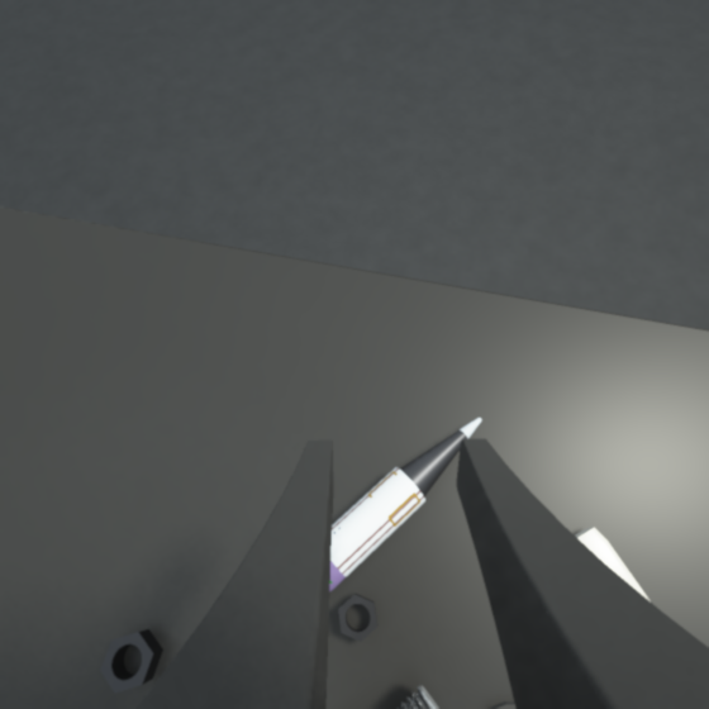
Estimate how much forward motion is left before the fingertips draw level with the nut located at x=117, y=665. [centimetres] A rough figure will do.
2 centimetres

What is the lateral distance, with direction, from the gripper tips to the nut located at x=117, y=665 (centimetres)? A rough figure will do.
left by 9 centimetres

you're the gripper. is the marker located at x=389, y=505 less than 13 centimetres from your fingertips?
yes

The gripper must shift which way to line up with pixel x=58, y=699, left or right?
left

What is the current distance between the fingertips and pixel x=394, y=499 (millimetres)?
71 millimetres

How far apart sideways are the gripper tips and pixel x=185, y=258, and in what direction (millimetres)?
left by 95 millimetres

